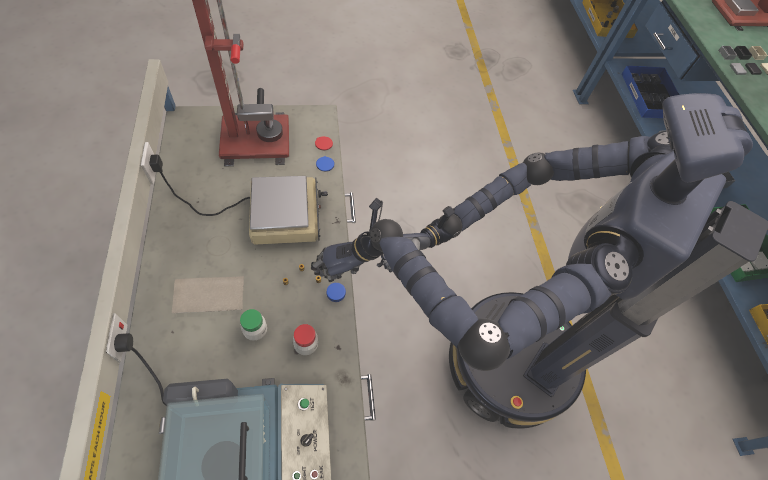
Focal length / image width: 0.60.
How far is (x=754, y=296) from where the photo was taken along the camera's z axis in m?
2.047

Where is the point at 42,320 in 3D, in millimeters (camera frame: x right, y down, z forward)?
(-1491, 351, 2031)

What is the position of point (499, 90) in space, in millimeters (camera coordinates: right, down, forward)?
(766, -992, 3087)

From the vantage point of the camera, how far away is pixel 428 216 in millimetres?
2508

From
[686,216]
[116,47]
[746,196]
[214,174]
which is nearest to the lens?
[686,216]

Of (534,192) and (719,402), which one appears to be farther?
(534,192)

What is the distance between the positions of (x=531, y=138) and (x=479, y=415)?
1.725 m

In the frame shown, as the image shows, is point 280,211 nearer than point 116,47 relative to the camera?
Yes

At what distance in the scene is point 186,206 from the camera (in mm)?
1393

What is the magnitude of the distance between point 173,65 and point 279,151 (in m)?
1.906

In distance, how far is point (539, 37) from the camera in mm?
3430

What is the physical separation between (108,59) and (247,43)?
85.1 centimetres

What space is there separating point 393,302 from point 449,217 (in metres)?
1.010

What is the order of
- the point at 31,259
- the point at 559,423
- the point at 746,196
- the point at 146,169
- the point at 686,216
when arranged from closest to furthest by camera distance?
the point at 686,216
the point at 146,169
the point at 559,423
the point at 31,259
the point at 746,196

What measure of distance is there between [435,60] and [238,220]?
2.285 meters

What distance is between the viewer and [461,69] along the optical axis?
3.161 m

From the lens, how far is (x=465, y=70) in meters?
3.159

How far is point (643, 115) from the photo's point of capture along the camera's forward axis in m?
2.571

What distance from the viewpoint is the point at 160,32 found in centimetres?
306.8

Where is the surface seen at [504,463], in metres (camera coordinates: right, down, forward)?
(0.494, 0.917, 1.908)

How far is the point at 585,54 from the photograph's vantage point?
132.92 inches

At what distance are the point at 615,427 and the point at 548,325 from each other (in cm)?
149.8

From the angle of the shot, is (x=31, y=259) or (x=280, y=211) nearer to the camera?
(x=280, y=211)
